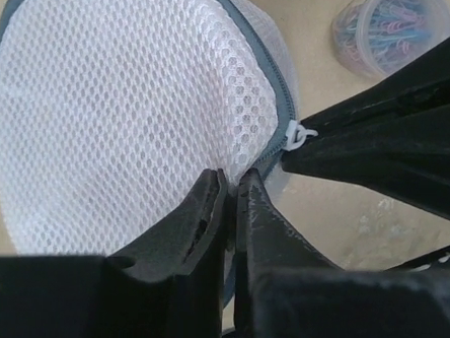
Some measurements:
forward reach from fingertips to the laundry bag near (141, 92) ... 3 centimetres
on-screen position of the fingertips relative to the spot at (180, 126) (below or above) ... below
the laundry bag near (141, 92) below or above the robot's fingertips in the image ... above
